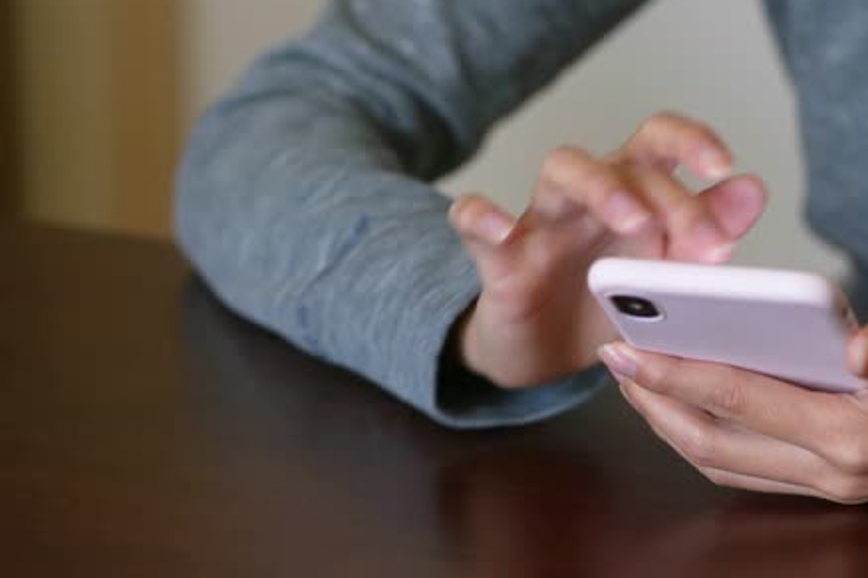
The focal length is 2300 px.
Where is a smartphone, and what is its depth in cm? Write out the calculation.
Position in the image: (731, 316)
Endpoints: (588, 283), (845, 344)
Size in pixels = √((845 − 588)² + (344 − 283)²) = 264 px
True size ≈ 10.5 cm
Distance = focal length × true size ÷ size in pixels = 2300 × 10.5 ÷ 264 = 91.5 cm
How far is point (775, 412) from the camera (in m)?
0.968
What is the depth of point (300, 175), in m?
1.294
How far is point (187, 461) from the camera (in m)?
1.020
